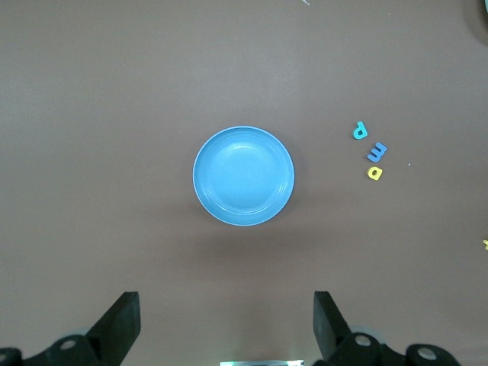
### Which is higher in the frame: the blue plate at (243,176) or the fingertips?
In the frame, the blue plate at (243,176) appears higher than the fingertips.

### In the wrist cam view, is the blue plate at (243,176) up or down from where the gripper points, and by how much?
You need 4.4cm up.

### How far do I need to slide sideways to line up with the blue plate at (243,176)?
Close to 0.4cm to the right.

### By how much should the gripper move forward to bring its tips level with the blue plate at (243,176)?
About 44.0cm, forward only.

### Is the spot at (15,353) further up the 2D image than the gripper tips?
No.

